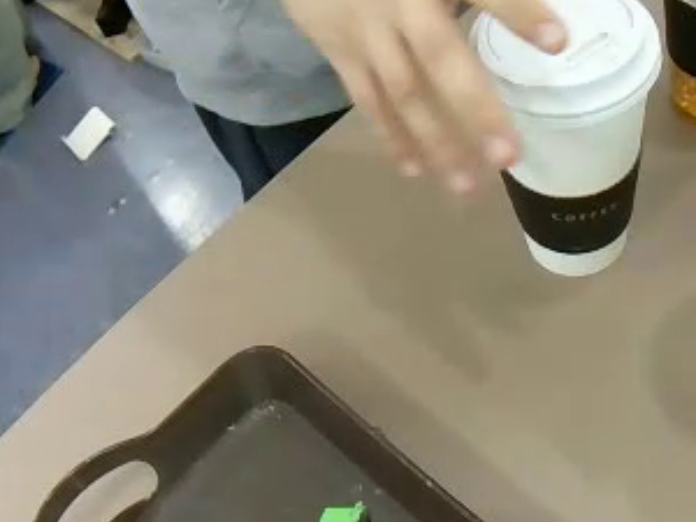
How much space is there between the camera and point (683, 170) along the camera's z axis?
19.48 inches

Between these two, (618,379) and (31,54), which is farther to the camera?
(31,54)

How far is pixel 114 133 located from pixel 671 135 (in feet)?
5.53

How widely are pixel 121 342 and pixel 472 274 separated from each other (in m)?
0.23

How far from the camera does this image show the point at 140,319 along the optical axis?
543 millimetres

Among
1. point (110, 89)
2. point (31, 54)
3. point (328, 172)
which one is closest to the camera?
point (328, 172)

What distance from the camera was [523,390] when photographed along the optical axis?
0.45 m

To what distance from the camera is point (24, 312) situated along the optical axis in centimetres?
177.2

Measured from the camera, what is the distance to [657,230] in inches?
18.83

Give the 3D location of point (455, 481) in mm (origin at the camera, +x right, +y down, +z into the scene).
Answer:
(55, 117, 434)

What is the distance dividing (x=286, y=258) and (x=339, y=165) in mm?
76

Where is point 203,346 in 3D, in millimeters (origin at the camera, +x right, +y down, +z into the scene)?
(-91, 53, 519)

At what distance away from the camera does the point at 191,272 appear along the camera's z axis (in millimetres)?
552

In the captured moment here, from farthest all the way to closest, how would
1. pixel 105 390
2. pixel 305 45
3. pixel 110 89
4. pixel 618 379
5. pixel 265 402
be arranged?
pixel 110 89 → pixel 305 45 → pixel 105 390 → pixel 265 402 → pixel 618 379

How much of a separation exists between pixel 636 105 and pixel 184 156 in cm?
160.6

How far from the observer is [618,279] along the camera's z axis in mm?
469

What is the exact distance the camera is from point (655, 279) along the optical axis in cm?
46.3

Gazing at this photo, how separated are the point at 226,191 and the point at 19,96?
73.8cm

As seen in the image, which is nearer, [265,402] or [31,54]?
[265,402]

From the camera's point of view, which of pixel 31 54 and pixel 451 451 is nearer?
pixel 451 451

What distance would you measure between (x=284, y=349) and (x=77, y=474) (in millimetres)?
139

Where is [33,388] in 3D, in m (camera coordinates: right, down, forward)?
(-0.662, 0.262, 1.669)

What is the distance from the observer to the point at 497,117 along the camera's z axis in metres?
0.33
